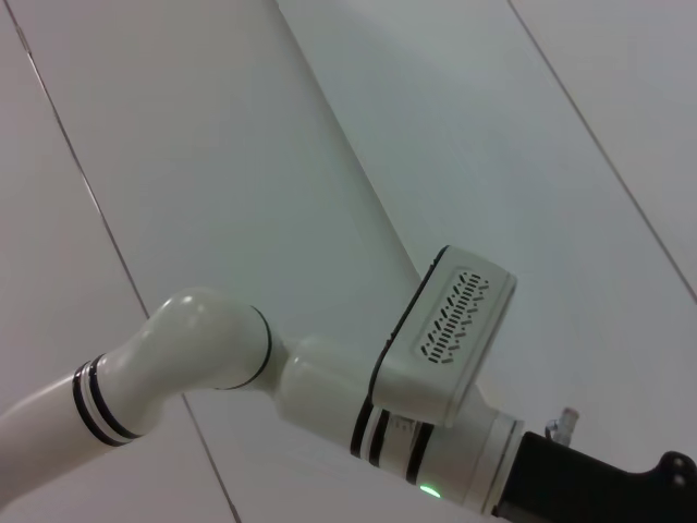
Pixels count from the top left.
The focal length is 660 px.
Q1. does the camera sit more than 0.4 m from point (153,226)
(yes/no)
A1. yes

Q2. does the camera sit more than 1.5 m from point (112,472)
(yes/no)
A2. no

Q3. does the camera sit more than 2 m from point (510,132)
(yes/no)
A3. no

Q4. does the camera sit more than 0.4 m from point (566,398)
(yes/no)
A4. yes

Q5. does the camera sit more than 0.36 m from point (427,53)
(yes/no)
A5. yes

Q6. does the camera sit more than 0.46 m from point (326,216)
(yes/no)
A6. yes

